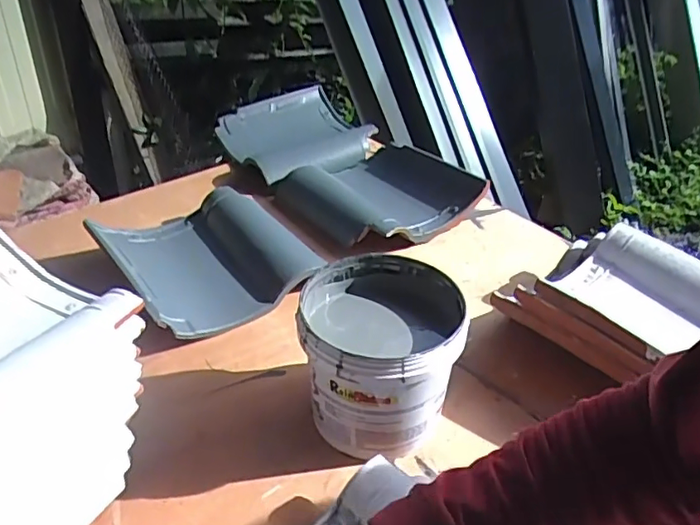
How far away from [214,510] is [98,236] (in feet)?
1.729

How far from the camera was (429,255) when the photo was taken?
1.086m

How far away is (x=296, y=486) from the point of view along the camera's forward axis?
66.8 centimetres

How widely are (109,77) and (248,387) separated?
147.0cm

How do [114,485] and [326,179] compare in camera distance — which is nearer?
[114,485]

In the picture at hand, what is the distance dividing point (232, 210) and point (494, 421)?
606mm

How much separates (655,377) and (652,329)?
541mm

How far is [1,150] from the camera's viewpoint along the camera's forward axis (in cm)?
167.9

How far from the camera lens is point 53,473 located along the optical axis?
61.6 centimetres

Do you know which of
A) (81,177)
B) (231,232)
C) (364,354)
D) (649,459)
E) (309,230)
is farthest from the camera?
(81,177)

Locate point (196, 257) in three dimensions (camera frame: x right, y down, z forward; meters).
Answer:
(-0.273, -0.008, 1.038)

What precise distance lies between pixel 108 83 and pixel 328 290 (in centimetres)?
151.2

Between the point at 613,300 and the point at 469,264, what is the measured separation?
264 millimetres

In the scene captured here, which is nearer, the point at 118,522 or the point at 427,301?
the point at 118,522

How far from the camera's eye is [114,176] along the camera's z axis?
2075mm

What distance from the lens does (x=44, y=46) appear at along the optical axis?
1783 mm

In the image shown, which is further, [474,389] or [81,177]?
[81,177]

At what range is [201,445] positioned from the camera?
763mm

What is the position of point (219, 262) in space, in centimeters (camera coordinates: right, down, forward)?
(-22.5, 0.1, 100.5)

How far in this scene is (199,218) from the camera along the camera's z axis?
1110mm

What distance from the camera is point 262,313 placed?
0.940 metres

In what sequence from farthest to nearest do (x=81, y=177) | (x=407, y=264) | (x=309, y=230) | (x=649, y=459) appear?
(x=81, y=177)
(x=309, y=230)
(x=407, y=264)
(x=649, y=459)

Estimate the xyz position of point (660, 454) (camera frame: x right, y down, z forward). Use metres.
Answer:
(0.215, 0.133, 0.381)
